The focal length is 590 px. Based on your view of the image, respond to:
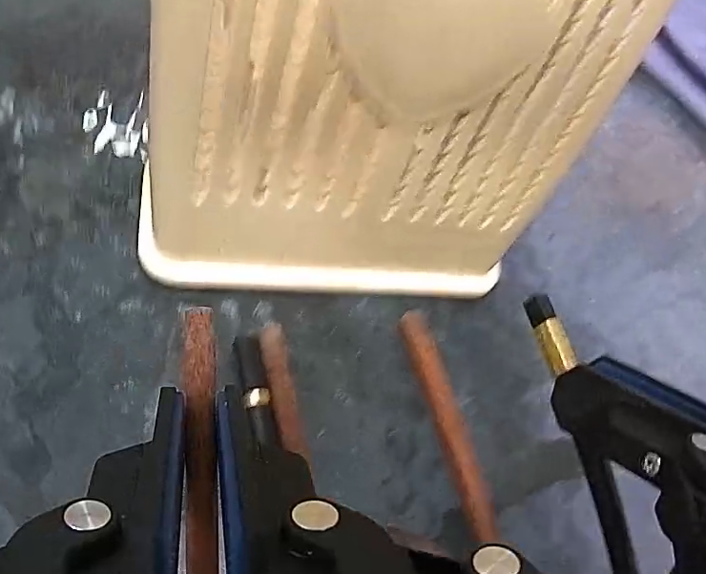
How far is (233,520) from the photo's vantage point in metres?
0.081

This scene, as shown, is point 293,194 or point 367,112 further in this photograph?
point 293,194

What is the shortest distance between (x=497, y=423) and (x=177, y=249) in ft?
0.396

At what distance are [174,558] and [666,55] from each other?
0.775m

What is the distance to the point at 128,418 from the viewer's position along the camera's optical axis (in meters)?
0.154

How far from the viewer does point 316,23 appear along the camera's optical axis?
0.119m

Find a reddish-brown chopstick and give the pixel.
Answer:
(198, 363)

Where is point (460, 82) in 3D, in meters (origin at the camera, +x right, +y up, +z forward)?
(0.029, 0.050, 0.140)

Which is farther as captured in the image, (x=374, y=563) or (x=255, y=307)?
(x=255, y=307)

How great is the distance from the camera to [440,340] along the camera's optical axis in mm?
205

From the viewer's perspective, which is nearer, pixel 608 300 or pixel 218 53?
pixel 218 53

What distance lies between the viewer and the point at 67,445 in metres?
0.143

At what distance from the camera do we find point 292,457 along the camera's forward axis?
95 mm

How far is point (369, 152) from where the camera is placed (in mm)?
158

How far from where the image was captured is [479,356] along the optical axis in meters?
0.206

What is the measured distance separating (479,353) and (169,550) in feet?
0.499

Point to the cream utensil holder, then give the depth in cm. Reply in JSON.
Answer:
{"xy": [395, 68], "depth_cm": 13.3}

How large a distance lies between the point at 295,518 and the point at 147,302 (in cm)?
11.9

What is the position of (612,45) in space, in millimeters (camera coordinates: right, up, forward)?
(74, 62, 139)
